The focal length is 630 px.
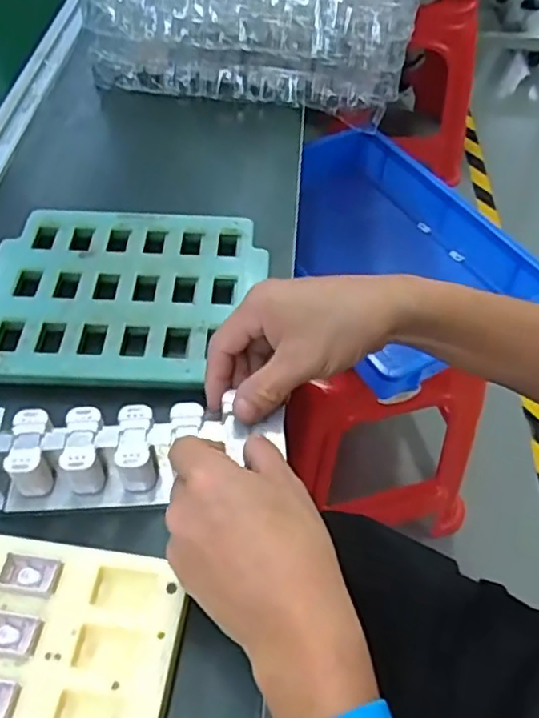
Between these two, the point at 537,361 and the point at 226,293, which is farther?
the point at 226,293

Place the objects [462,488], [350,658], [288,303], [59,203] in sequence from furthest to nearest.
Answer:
[462,488]
[59,203]
[288,303]
[350,658]

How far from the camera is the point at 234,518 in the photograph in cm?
30.4

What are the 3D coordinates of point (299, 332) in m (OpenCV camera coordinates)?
(0.018, -0.016, 0.382)

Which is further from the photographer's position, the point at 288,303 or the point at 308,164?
the point at 308,164

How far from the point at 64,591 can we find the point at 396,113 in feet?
6.449

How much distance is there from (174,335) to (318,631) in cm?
27.3

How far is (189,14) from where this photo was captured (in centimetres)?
64.8

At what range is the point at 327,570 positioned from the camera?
29.4cm

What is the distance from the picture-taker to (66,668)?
0.339 m

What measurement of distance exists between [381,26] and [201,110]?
0.732ft

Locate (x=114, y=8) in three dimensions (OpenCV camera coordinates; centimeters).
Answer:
(-16.5, -37.3, 65.4)

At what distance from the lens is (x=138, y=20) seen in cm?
65.6

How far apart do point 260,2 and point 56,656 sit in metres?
0.616

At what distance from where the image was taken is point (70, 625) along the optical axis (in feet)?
1.151

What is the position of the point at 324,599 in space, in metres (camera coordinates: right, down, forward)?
(0.025, 0.108, 0.286)

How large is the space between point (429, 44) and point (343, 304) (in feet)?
4.503

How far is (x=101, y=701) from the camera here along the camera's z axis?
0.332m

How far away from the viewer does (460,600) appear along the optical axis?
0.496 meters

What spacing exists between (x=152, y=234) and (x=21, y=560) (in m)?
0.298

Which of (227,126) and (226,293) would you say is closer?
(226,293)

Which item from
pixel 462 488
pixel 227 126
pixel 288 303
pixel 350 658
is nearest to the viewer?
pixel 350 658

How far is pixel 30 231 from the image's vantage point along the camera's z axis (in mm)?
544
